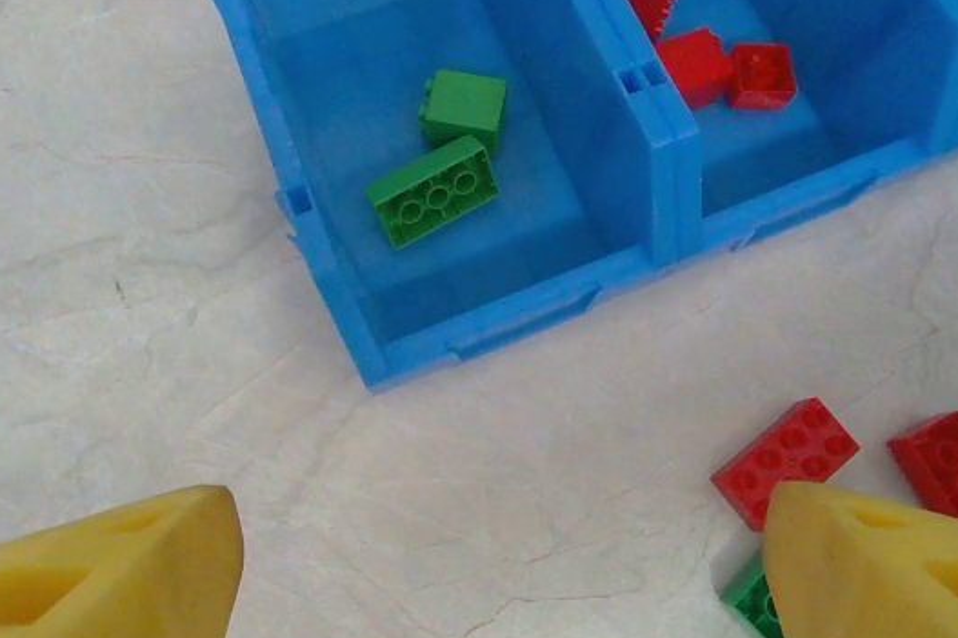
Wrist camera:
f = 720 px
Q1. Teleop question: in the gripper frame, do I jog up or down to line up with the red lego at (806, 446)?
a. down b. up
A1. a

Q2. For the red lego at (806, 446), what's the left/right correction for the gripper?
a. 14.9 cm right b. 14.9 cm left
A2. a

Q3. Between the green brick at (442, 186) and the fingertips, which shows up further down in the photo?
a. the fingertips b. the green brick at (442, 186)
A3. a

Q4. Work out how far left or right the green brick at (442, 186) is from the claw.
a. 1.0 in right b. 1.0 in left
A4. b

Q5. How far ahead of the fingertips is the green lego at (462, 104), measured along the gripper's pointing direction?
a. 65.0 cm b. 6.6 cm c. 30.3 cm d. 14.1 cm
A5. c

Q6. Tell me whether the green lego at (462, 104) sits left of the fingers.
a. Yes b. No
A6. a

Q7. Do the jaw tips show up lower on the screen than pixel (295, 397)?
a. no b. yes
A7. b

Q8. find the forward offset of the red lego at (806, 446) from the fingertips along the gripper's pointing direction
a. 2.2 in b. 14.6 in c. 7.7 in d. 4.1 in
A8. c

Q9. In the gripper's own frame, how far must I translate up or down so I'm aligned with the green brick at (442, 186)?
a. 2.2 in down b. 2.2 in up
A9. a

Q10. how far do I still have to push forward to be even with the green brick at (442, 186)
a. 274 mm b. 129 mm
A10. a

